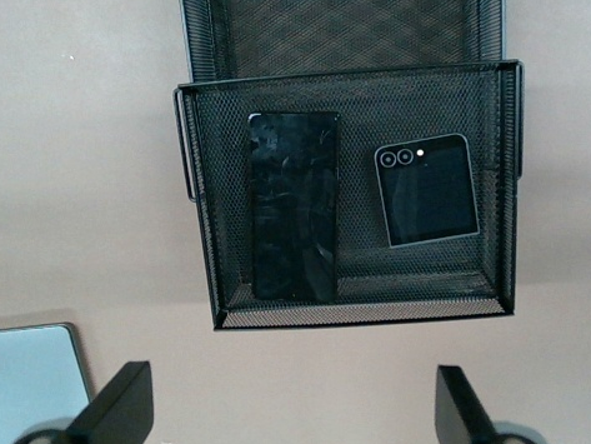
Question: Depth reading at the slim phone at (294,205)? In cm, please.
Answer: Around 38.7 centimeters.

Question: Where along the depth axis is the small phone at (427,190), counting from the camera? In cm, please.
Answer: Around 36.9 centimeters.

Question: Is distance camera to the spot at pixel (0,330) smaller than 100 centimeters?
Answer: Yes.

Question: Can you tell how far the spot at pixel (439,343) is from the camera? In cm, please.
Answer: Around 56.5 centimeters.

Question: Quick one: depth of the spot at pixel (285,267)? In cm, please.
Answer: Around 40.2 centimeters.

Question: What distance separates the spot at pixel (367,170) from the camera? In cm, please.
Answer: Around 38.6 centimeters.

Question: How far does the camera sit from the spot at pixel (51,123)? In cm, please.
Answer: Around 53.5 centimeters.

